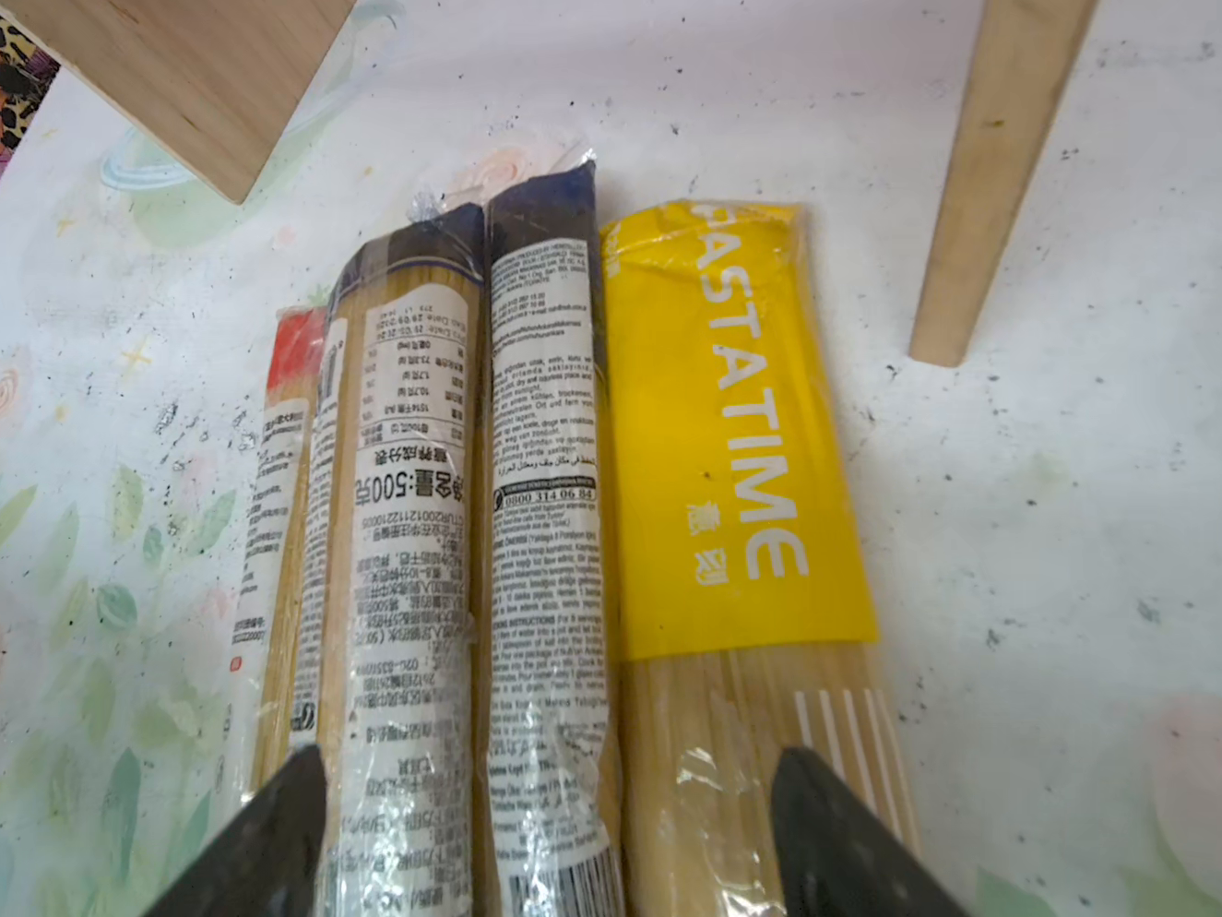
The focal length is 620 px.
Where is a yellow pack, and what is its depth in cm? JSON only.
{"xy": [736, 525], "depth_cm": 17.1}
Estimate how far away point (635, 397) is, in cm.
19.9
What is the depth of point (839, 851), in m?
0.072
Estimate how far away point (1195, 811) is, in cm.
14.3
